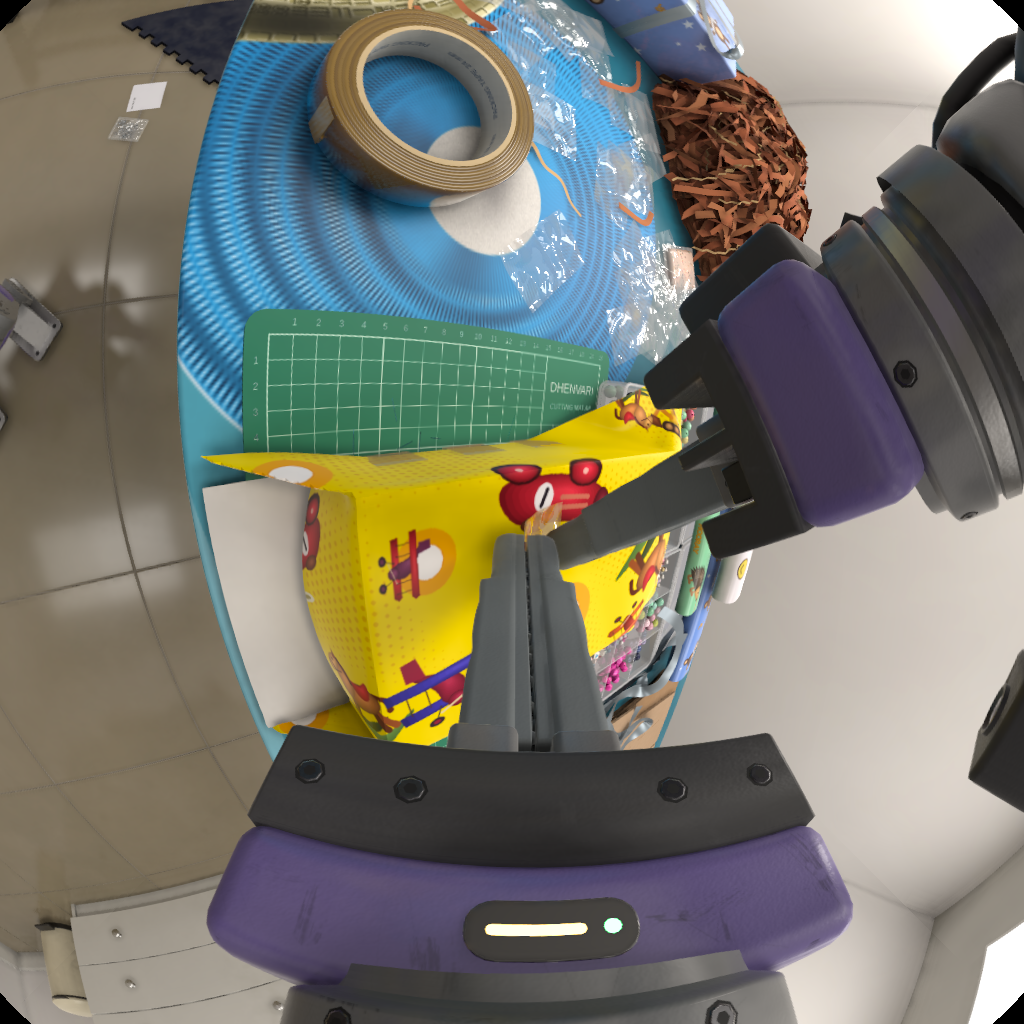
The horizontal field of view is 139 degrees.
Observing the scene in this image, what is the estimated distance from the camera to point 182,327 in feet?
0.364

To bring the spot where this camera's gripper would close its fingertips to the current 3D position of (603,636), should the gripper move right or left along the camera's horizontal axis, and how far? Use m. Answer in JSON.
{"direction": "right", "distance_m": 0.054}

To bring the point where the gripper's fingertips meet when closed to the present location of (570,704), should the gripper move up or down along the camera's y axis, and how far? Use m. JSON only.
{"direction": "down", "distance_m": 0.022}

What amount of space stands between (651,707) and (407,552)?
0.505 metres

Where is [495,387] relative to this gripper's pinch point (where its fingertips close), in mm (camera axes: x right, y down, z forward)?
(-13, -81, 45)

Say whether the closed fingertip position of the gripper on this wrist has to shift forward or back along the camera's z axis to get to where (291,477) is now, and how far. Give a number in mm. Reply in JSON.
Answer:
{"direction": "back", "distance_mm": 38}

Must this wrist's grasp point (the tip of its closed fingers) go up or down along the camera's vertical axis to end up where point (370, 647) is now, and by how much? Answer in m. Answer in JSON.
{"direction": "down", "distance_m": 0.034}

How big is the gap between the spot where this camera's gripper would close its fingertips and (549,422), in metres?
0.106

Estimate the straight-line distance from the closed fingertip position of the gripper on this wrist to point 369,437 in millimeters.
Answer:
83

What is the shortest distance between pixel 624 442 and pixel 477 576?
0.436 feet

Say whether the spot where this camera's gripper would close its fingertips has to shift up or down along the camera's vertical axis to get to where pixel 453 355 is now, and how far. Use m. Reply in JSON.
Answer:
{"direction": "up", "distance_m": 0.091}

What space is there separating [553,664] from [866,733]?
75.15 inches

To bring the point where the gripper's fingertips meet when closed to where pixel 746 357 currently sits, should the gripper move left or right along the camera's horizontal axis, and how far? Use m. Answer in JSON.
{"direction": "right", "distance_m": 0.032}

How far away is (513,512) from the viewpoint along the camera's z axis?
0.173 metres

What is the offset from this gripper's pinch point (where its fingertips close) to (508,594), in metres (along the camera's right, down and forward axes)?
(-0.006, 0.007, -0.048)

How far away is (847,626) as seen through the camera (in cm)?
116.9

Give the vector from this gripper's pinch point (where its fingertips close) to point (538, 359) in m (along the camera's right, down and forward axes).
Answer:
(0.010, -0.102, 0.059)

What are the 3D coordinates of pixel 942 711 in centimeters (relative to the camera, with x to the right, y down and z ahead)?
(157.8, 73.1, 84.1)

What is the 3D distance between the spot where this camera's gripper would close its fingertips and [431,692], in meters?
0.073

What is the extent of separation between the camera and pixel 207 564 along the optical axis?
0.465ft
